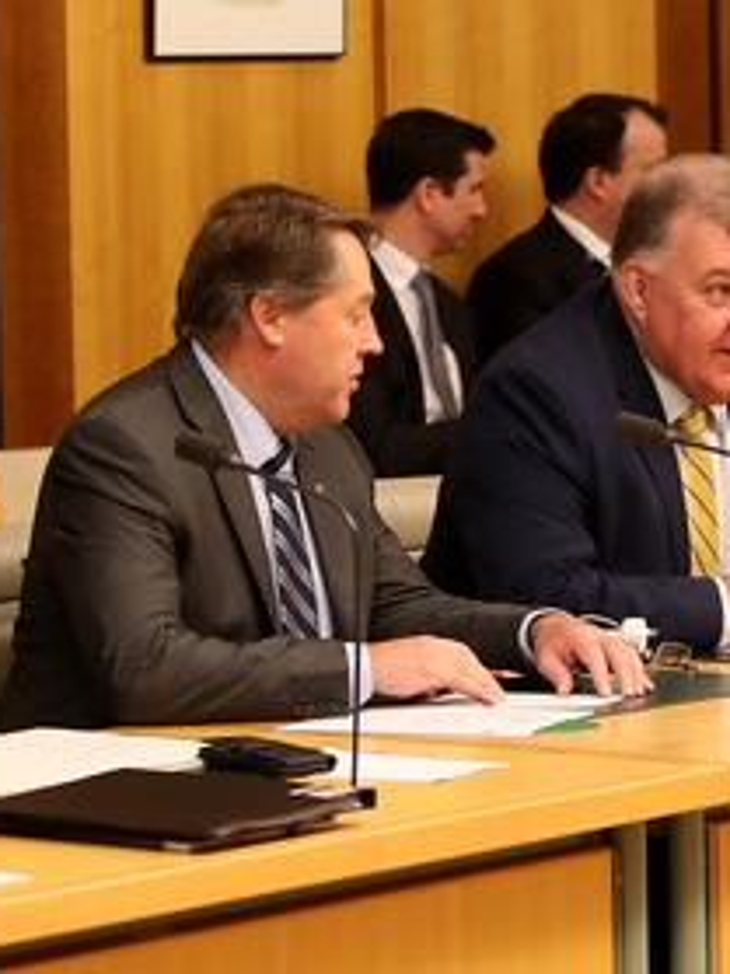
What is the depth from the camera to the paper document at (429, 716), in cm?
439.1
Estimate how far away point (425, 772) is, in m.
3.961
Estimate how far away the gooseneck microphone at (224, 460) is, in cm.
415.2
